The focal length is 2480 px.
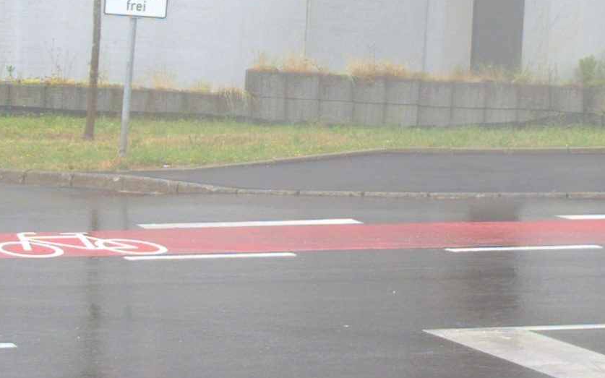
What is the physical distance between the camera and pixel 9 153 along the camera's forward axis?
21.9 m

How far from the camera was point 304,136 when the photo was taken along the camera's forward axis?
24.6m

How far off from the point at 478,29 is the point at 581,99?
4.71 metres

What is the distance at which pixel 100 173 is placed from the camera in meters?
20.1

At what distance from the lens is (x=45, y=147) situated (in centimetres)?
2244

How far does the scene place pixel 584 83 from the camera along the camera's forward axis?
29245 mm

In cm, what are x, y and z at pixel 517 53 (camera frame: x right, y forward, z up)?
(283, 3264, 177)

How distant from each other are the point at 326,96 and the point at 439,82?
4.44 feet

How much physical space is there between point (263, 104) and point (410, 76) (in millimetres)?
1773

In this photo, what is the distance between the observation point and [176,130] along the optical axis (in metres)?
25.9

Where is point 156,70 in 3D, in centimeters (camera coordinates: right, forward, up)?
(-198, 3341, 159)

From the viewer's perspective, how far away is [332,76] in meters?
28.4

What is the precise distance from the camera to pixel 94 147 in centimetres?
2260

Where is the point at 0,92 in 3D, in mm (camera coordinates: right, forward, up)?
(-3385, 27647, 1075)

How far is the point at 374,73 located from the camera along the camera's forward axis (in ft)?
93.6
